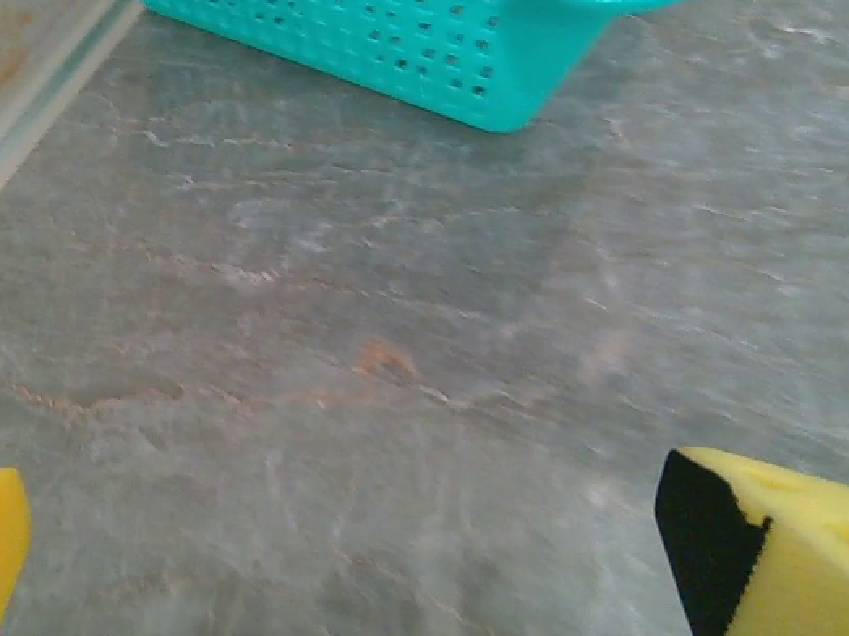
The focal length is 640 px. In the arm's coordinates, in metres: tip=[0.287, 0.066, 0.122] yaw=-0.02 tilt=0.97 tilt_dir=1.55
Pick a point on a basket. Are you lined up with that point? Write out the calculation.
Basket: pixel (389, 5)
Where the gripper would land, going straight down: (346, 550)
Offset right in the image ≈ 0.016 m
Offset up in the image ≈ 0.154 m
Image right, in the arm's axes = (cos(yaw), sin(yaw)) = (cos(-0.02), sin(-0.02)) = (1.000, -0.020)
Image up, in the arm's axes = (-sin(yaw), cos(yaw)) = (0.020, 1.000)
Move = offset right × image right + offset up × image up = 0.016 × (1.000, -0.020) + 0.154 × (0.020, 1.000) = (0.019, 0.154) m
Target = tip + move = (0.287, 0.066) + (0.019, 0.154) = (0.306, 0.220) m
Length of the move = √(0.019² + 0.154²) = 0.155 m
Lined up (within 0.02 m)? 0.155 ≥ 0.02, so no
